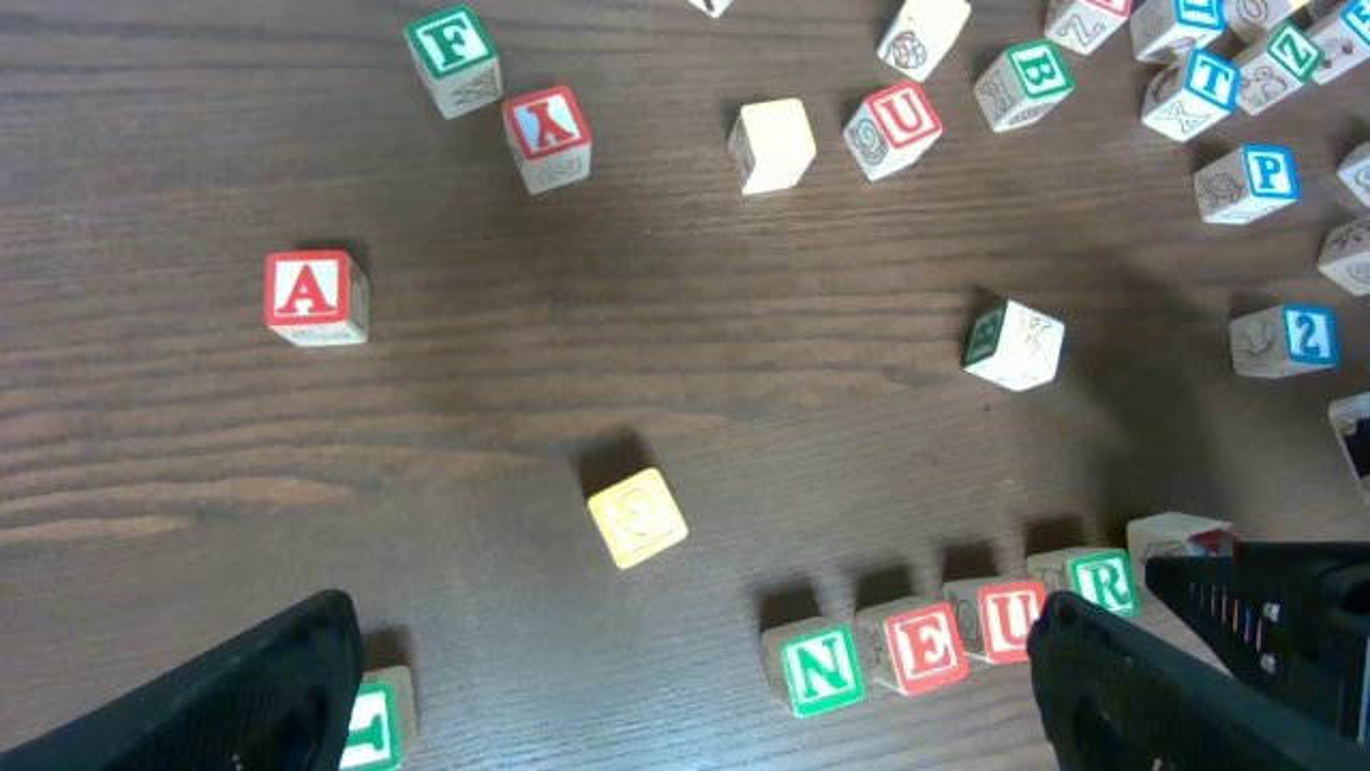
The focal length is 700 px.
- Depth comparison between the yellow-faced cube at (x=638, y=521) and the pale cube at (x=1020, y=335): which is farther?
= pale cube
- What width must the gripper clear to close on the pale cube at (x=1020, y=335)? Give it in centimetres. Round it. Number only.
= 4
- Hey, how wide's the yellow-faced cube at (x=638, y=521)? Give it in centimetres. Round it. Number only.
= 3
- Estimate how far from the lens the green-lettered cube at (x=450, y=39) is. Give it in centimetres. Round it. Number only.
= 30
